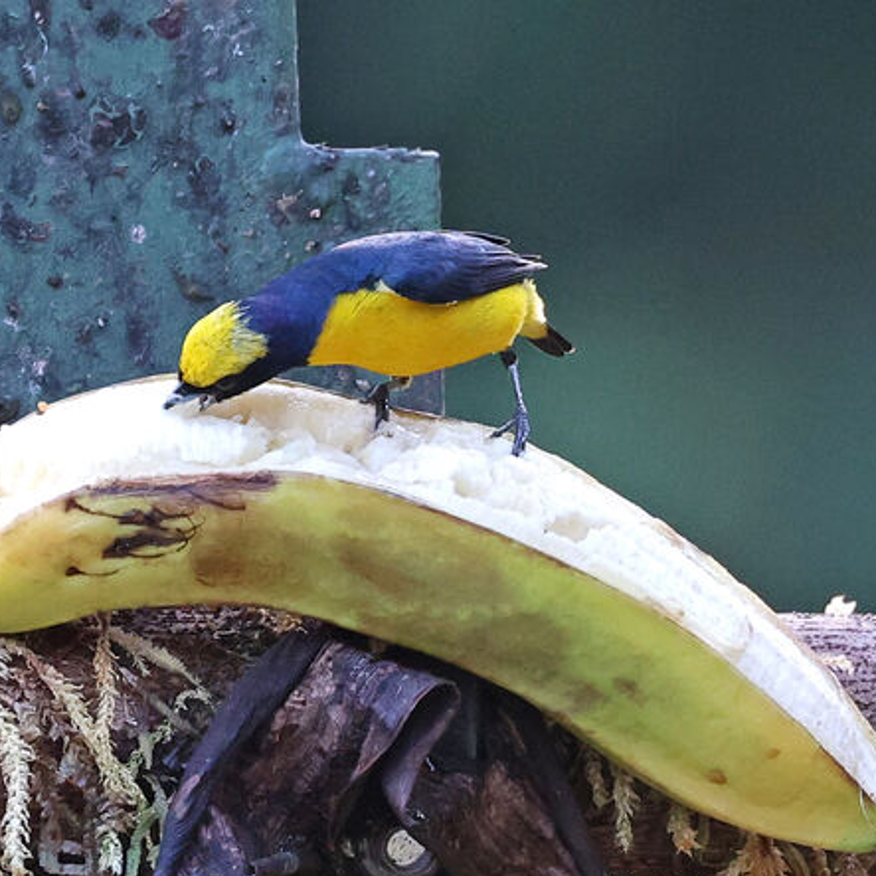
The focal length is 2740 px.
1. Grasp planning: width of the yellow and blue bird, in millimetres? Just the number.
41
